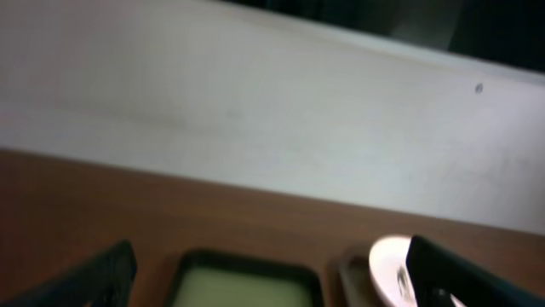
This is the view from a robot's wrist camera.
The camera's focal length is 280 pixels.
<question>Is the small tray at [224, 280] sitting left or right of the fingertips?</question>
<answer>Hmm, left.</answer>
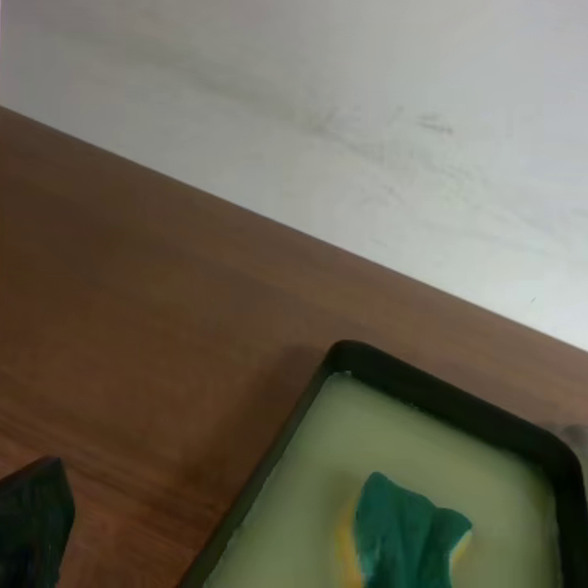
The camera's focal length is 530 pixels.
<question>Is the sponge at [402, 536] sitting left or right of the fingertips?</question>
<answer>Hmm, right.</answer>
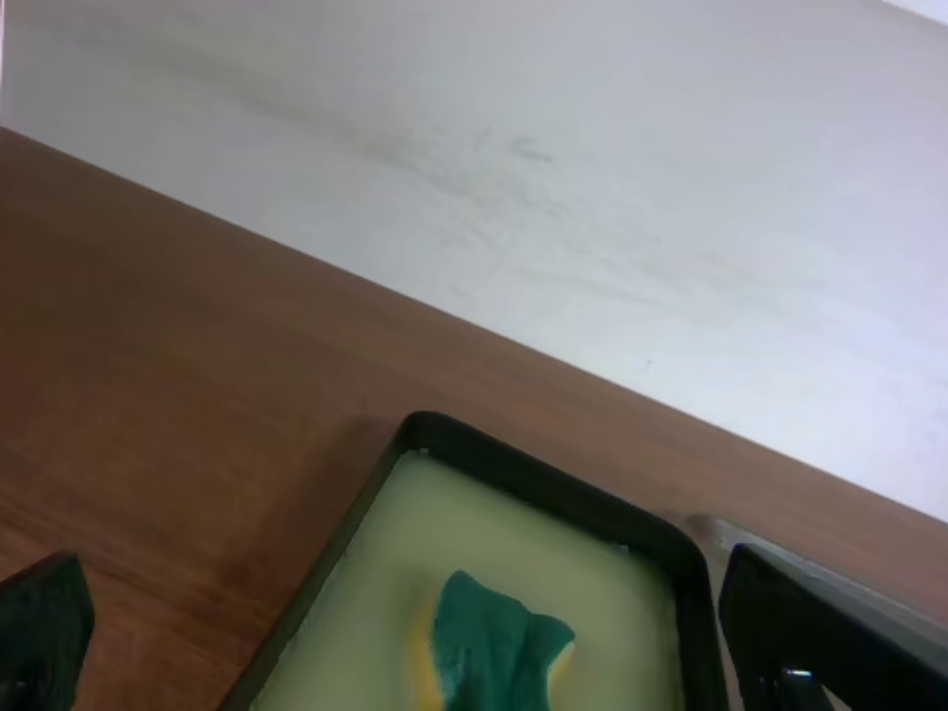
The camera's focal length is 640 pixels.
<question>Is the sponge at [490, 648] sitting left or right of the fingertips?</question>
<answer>Hmm, right.</answer>
